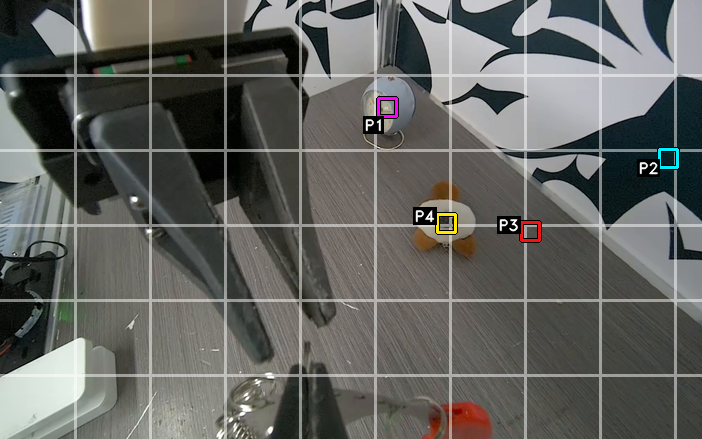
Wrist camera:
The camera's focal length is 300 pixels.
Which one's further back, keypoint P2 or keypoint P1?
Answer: keypoint P1
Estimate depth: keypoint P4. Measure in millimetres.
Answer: approx. 423 mm
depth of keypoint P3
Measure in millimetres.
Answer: approx. 455 mm
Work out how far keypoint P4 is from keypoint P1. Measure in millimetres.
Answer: approx. 205 mm
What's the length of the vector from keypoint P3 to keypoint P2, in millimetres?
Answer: approx. 150 mm
